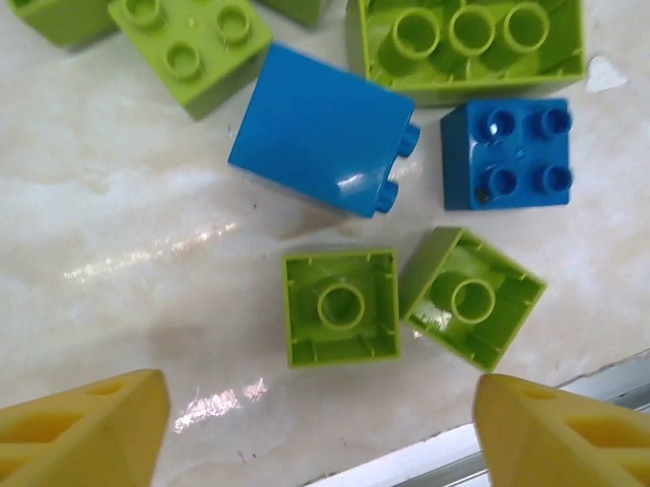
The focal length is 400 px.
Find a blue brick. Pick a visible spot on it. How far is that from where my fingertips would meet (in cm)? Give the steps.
Where the fingertips would meet: pixel (321, 392), depth: about 9.4 cm
Blue brick: pixel (320, 131), depth: about 9.8 cm
Forward = object depth - fingertip depth = 9.8 - 9.4 = 0.4 cm
Right of the fingertips: about 0.0 cm
Down from the fingertips: about -6.3 cm
Total distance = sqrt(forward^2 + right^2 + down^2) = sqrt(0.4^2 + 0.0^2 + (-6.3)^2) = 6.3 cm
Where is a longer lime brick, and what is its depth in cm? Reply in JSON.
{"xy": [468, 46], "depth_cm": 11.7}
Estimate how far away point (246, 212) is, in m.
0.128
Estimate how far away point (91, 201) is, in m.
0.124
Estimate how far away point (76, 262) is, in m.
0.124
